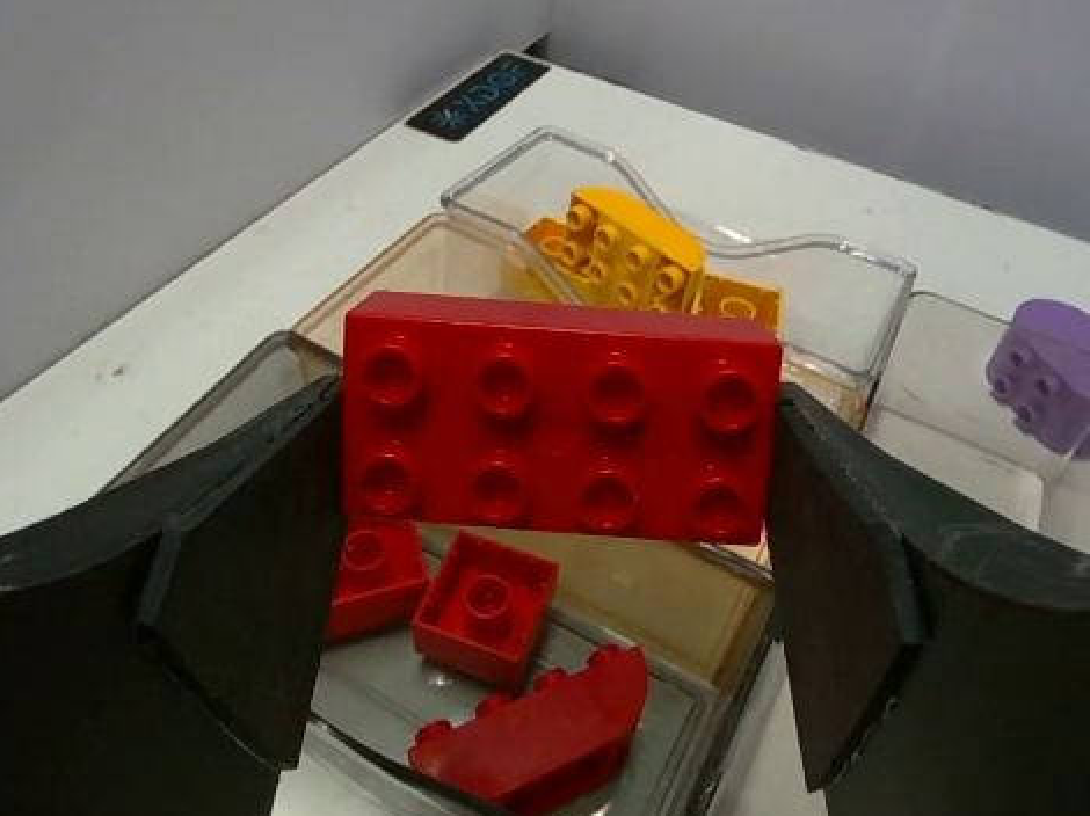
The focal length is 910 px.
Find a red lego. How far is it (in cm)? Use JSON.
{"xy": [543, 418], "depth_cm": 12.8}
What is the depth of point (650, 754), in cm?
25.2
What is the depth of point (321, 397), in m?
0.132
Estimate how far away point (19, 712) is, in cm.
6.1
